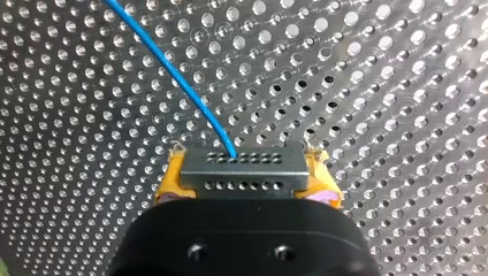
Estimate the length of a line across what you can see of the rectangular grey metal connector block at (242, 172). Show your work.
Actual size: about 4.1 cm
Edges: (180, 176), (307, 169)
Size in pixels = sqrt((307 - 180)^2 + (176 - 169)^2) = 127 px
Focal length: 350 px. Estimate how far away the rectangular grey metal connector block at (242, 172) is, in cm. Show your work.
Depth = focal length * actual size / size in pixels = 350 * 4.1 / 127 = 11.3 cm
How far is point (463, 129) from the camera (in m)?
0.245
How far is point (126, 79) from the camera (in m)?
0.303
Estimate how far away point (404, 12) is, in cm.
22.1
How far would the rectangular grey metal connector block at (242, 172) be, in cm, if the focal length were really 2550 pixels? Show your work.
Depth = focal length * actual size / size in pixels = 2550 * 4.1 / 127 = 82.3 cm
